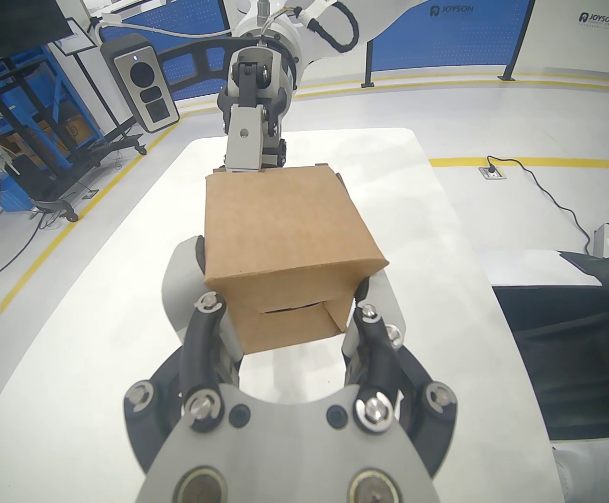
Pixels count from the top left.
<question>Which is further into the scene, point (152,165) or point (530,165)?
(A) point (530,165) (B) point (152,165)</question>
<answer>(B)</answer>
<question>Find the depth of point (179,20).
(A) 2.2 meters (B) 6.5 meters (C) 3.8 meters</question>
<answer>(A)</answer>
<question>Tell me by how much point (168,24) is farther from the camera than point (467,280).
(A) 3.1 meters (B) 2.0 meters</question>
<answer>(B)</answer>
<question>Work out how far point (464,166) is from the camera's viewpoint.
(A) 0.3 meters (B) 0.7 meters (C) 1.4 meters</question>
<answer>(C)</answer>
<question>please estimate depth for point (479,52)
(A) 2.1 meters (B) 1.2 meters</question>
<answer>(A)</answer>
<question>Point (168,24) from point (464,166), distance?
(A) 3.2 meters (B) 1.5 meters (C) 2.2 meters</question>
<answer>(A)</answer>
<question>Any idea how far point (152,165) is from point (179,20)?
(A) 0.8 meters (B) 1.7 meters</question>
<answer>(B)</answer>
